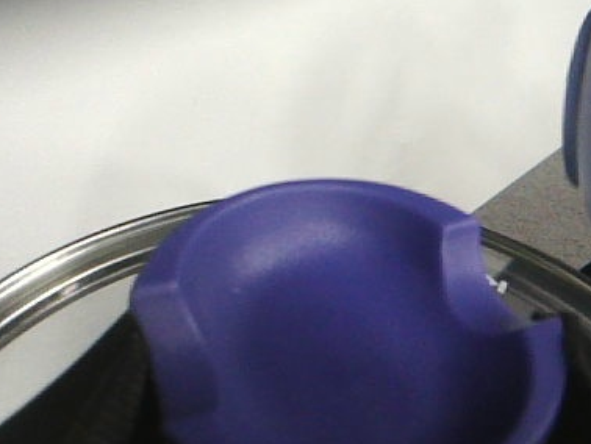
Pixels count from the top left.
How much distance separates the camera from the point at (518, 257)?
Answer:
Around 0.192 metres.
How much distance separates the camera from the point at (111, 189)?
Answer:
Around 0.357 metres.
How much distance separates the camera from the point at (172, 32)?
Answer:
Around 0.348 metres.
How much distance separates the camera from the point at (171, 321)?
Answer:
Around 0.099 metres.
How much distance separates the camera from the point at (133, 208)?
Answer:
Around 0.370 metres.
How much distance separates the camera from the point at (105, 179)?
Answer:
Around 0.352 metres.
